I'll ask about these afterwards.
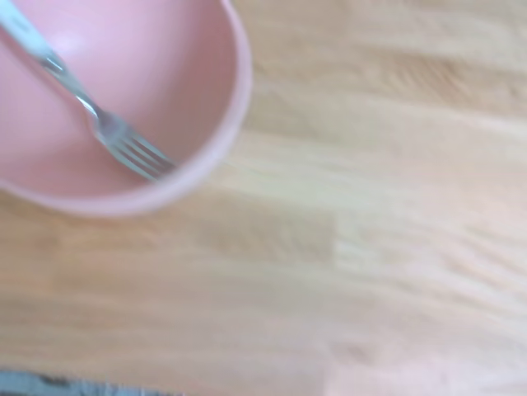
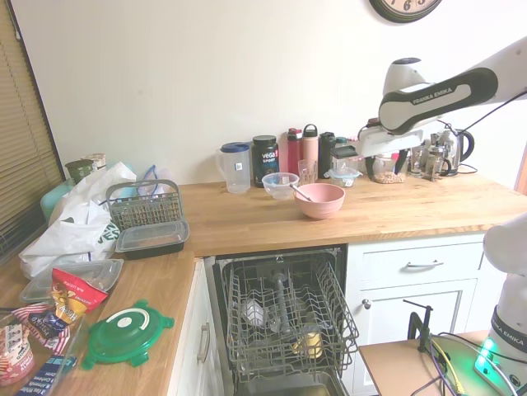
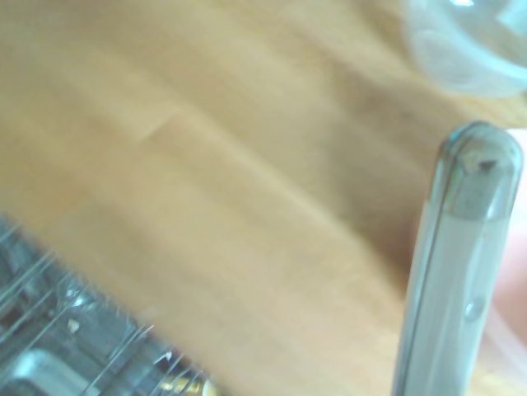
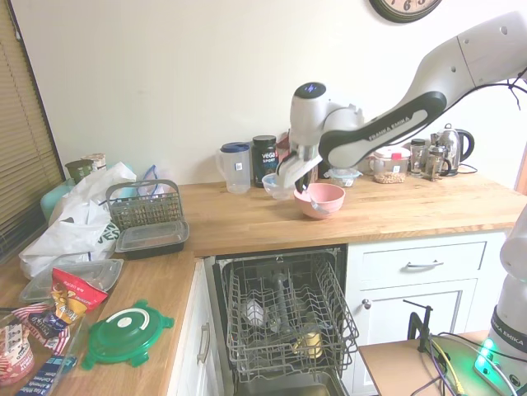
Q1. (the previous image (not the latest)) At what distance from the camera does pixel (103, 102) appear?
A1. roughly 41.3 centimeters

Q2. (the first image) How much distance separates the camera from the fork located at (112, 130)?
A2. roughly 37.1 centimeters

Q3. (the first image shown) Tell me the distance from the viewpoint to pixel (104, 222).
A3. roughly 37.3 centimeters

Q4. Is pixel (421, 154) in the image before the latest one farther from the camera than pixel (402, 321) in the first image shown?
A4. yes

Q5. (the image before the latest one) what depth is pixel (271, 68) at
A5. roughly 45.8 centimeters

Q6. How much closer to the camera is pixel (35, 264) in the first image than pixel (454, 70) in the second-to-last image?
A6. 13.7 centimeters

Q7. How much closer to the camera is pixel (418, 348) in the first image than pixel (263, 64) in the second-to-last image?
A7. 9.9 centimeters

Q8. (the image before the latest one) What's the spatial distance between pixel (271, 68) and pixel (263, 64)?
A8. roughly 0.8 centimeters

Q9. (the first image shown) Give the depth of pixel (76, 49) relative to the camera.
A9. roughly 38.5 centimeters

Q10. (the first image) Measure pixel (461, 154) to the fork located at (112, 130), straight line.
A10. roughly 27.8 centimeters

